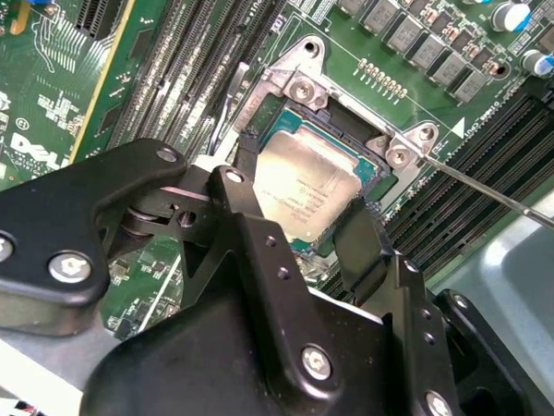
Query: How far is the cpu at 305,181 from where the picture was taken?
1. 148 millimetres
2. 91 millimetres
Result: 1.
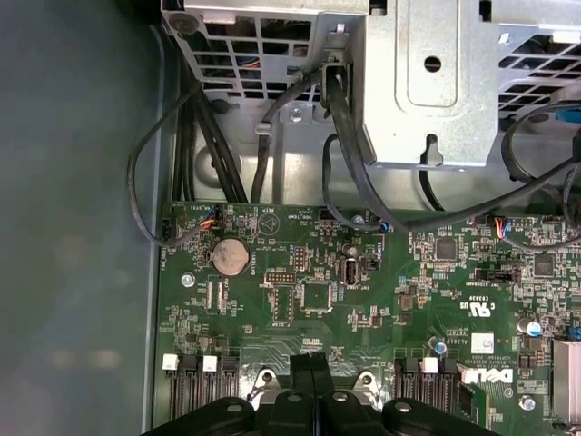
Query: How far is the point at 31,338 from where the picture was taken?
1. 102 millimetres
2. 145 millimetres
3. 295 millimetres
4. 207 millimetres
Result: 1.
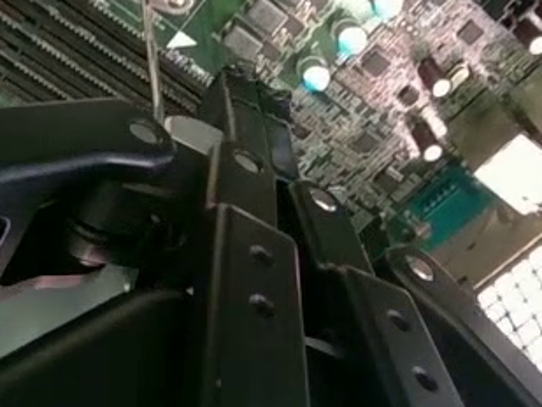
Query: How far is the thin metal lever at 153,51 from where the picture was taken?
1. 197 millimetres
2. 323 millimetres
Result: 1.
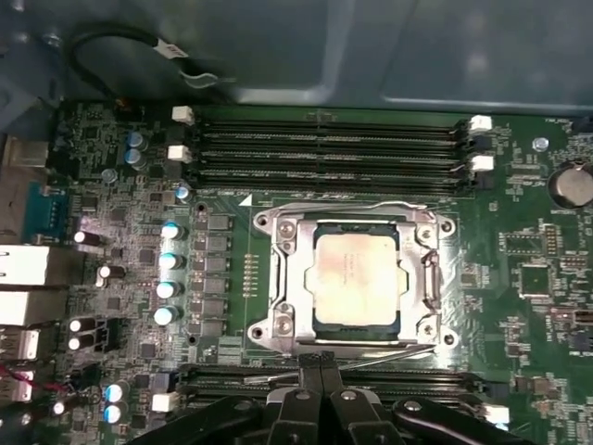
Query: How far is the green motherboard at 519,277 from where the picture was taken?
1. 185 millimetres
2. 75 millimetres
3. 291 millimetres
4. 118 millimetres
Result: 1.
